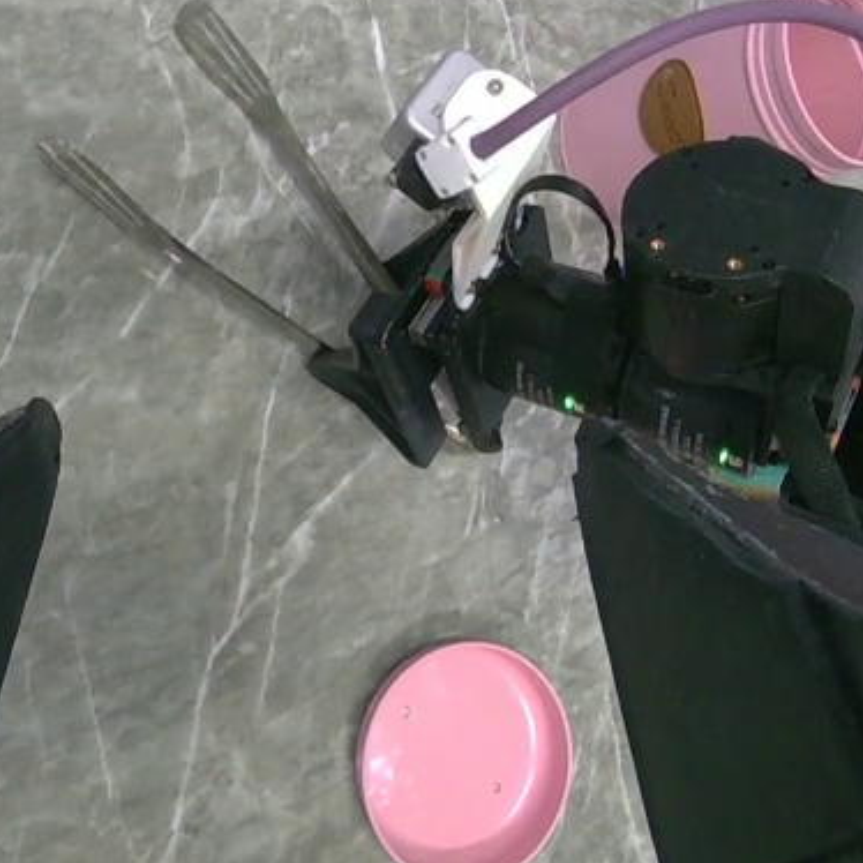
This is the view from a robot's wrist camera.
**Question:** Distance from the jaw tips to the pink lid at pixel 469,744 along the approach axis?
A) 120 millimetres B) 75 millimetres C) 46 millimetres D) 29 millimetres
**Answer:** C

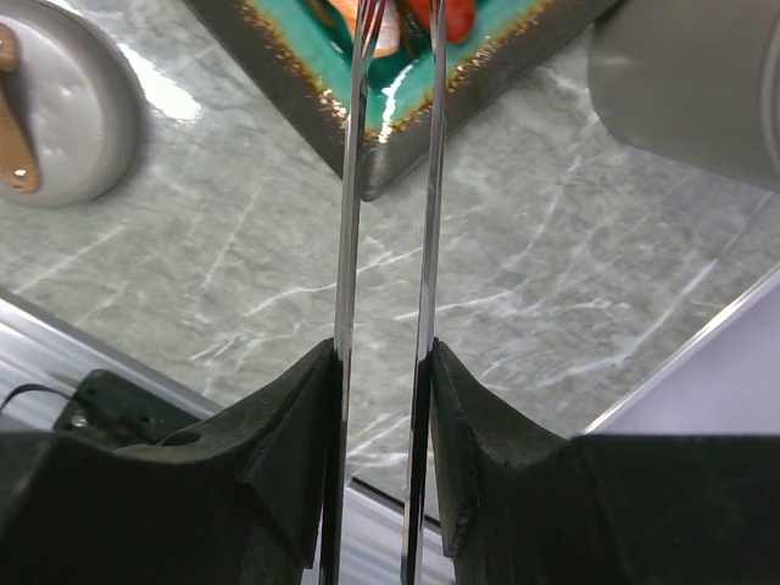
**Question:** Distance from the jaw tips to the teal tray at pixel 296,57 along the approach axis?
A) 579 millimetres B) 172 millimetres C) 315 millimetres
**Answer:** B

